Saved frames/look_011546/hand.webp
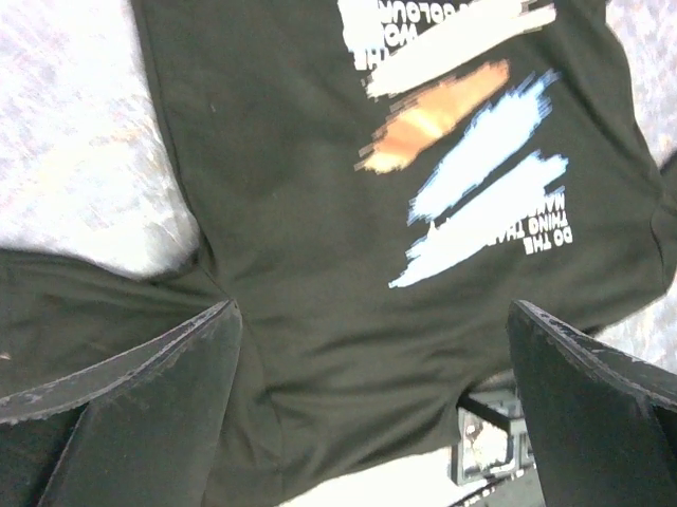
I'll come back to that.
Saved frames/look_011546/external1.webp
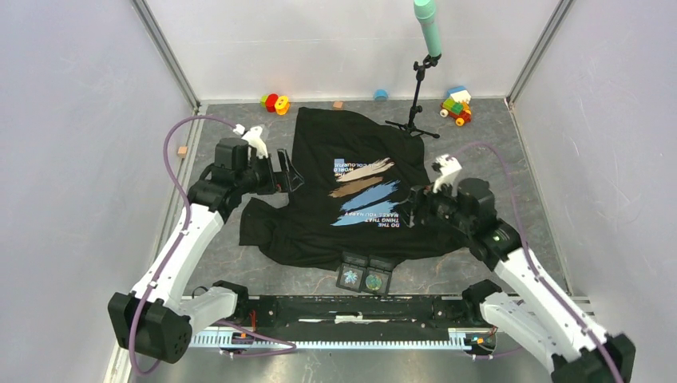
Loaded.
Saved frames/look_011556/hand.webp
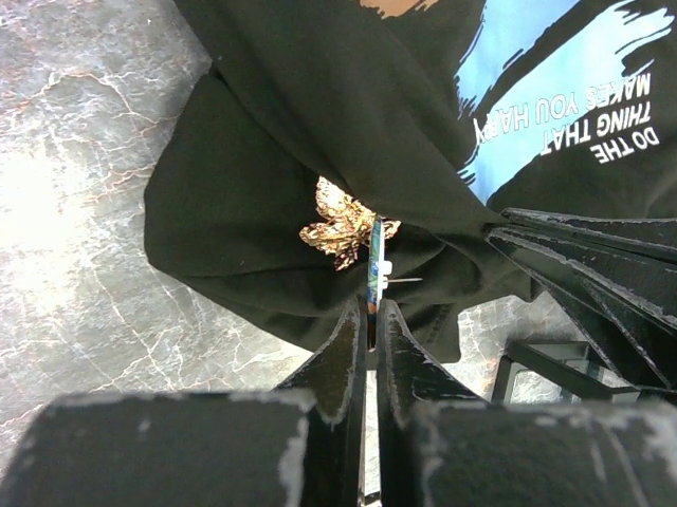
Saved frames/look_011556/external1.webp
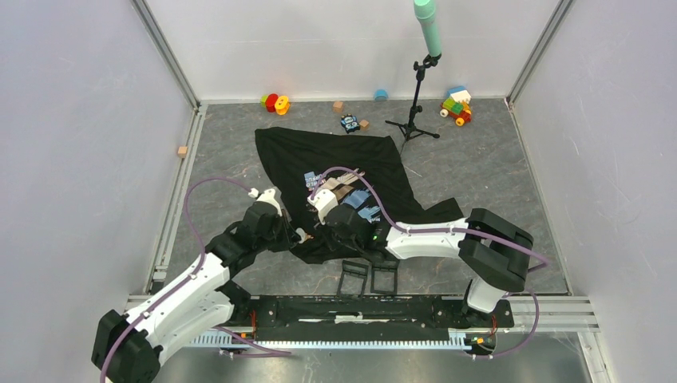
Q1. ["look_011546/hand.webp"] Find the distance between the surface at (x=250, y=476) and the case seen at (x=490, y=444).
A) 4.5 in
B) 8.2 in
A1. B

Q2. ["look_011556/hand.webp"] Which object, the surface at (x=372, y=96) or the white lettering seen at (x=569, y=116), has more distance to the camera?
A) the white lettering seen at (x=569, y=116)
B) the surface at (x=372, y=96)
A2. A

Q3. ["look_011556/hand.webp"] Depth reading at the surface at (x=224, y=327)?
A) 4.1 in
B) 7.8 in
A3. B

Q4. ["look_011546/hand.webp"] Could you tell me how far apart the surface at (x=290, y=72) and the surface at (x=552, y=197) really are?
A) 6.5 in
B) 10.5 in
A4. B

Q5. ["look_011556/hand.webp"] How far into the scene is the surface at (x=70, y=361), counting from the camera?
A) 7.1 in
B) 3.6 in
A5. A

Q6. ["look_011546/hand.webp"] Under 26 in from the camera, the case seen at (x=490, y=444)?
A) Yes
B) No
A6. A

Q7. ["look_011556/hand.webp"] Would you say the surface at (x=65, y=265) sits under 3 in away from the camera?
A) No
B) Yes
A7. A

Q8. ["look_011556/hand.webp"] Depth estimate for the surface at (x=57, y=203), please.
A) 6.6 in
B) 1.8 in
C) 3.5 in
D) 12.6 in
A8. A

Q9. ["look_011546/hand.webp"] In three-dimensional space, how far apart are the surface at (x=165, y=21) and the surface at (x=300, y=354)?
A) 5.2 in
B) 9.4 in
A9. B

